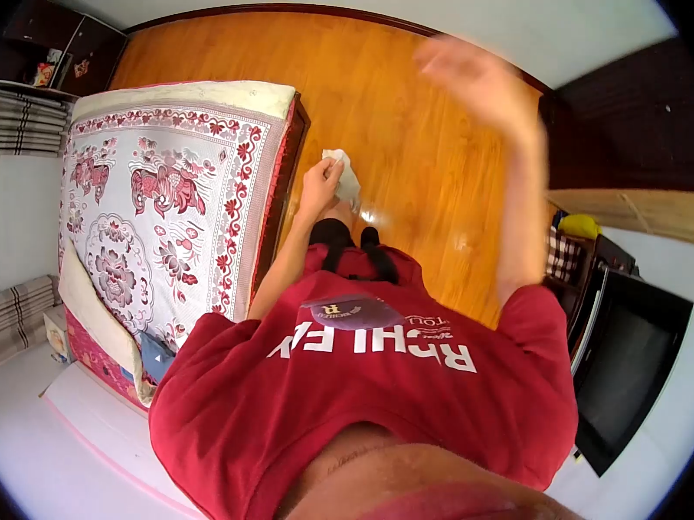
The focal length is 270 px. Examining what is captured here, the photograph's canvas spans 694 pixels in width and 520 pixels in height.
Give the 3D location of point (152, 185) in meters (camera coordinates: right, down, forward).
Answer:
(-0.868, -0.332, 0.924)

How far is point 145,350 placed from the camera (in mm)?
974

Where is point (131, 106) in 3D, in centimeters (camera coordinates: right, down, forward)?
(-100.6, -72.6, 77.7)

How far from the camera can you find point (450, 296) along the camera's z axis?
147.1cm

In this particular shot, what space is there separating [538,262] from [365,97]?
4.179 ft

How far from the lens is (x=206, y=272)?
1014 millimetres

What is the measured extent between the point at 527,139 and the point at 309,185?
393mm

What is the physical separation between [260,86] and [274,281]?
0.823 meters

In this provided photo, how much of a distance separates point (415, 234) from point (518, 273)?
3.619ft

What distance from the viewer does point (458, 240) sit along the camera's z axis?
1.391 m

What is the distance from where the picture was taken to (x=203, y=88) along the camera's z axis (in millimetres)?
805

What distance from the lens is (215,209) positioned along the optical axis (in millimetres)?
961

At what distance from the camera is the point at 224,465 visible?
13.5 centimetres

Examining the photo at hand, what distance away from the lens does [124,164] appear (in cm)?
87.1

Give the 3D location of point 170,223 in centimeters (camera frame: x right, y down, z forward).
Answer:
(-76.5, -15.8, 96.6)

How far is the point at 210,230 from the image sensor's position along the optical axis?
0.981m
